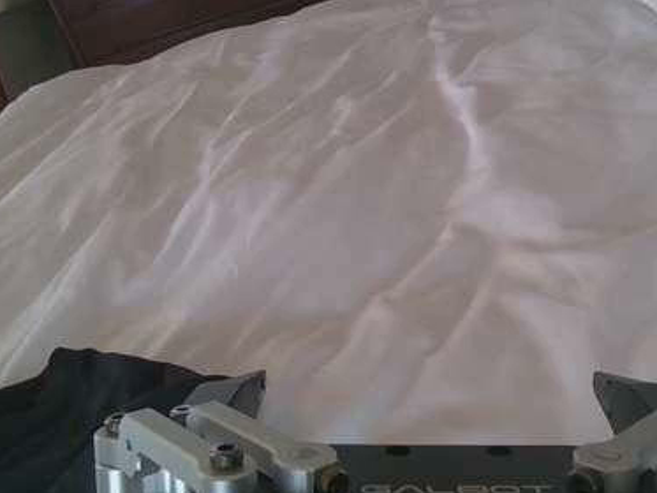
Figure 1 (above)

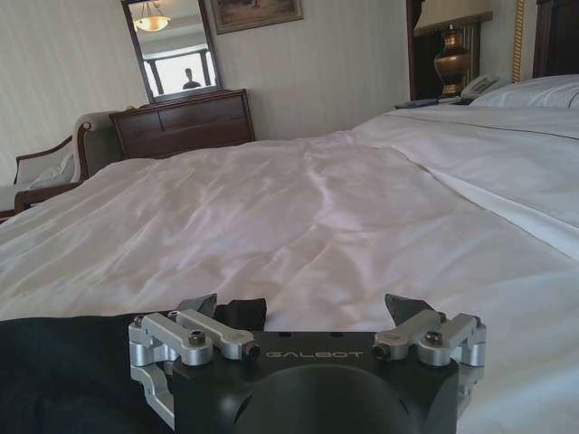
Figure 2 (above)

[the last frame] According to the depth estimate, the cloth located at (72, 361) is 13 in from the camera.
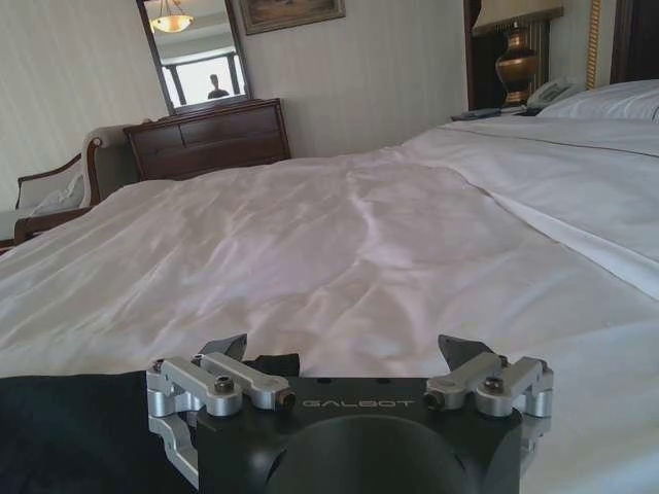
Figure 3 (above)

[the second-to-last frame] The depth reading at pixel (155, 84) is 129 in.
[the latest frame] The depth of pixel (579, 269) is 17 in.
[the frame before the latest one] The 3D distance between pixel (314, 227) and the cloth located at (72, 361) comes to 15 in.
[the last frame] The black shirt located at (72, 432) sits 12 in from the camera.
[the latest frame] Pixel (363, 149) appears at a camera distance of 138 in.
